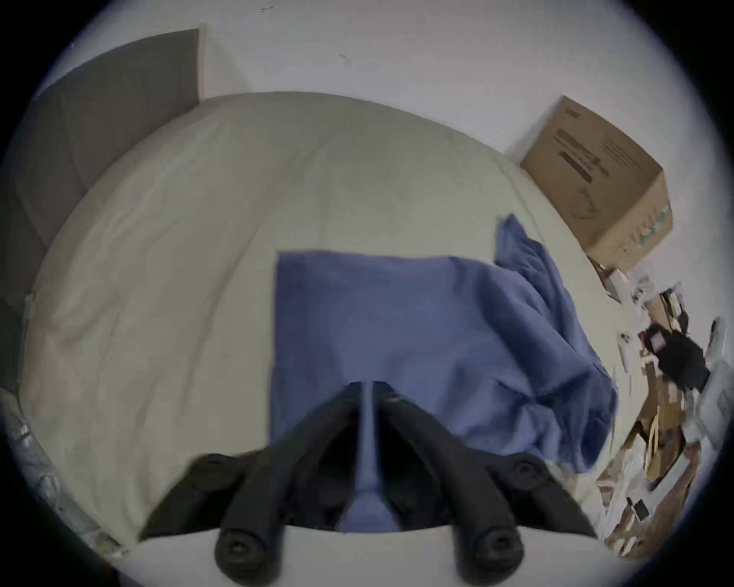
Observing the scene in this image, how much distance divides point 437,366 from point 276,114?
0.543m

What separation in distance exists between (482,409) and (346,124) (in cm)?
52.5

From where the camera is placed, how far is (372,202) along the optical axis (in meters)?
0.237

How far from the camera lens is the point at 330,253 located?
0.602ft

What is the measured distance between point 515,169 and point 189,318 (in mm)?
1054

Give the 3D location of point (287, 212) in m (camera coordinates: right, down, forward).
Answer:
(-0.079, -0.082, 0.196)

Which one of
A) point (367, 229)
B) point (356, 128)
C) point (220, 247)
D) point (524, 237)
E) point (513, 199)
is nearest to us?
point (220, 247)

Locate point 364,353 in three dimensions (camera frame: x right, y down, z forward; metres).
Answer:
(-0.002, 0.042, 0.151)

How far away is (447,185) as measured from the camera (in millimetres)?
320

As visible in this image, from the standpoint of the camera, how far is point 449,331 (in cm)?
17.5

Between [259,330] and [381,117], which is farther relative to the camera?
[381,117]

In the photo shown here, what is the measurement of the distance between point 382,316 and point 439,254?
0.104 meters

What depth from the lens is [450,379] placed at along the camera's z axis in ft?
0.516

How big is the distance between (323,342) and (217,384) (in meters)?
0.079

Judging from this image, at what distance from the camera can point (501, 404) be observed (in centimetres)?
15.6

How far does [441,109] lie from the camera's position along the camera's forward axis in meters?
0.647

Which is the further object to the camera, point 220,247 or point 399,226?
point 399,226

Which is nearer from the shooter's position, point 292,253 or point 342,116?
point 292,253

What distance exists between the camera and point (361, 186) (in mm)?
248

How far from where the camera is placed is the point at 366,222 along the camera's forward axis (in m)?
0.216

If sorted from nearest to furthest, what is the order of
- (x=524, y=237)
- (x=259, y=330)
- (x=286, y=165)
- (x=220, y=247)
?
(x=259, y=330)
(x=220, y=247)
(x=286, y=165)
(x=524, y=237)

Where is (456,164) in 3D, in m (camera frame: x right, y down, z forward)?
(0.196, -0.287, 0.399)
